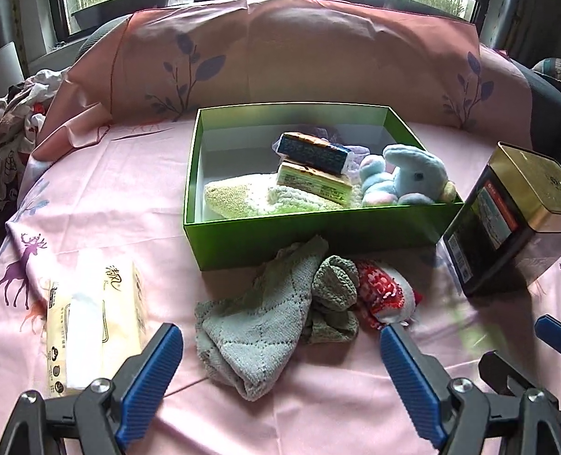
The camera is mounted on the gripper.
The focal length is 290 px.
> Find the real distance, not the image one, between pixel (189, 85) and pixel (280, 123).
23.8 centimetres
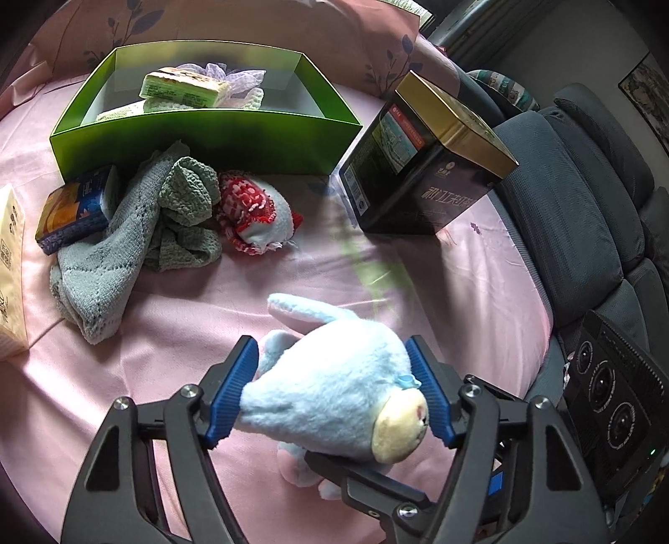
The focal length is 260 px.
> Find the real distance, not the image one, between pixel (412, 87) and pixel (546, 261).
68.5 centimetres
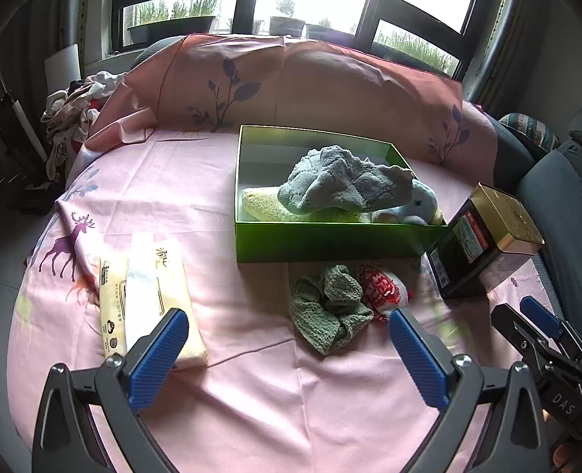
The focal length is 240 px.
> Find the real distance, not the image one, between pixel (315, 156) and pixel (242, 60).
33.5 centimetres
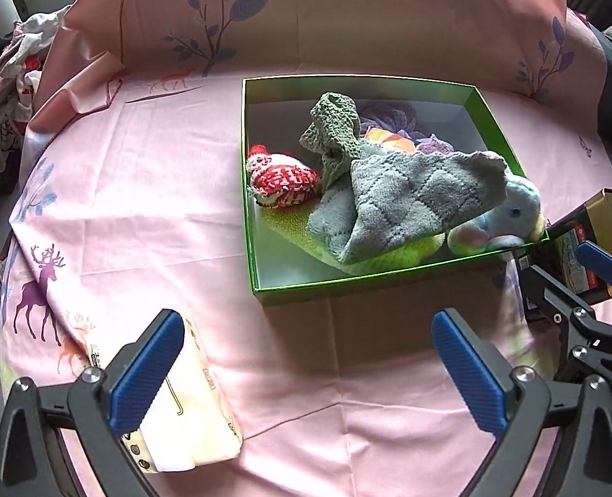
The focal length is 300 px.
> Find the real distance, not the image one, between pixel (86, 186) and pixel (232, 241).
19.4 centimetres
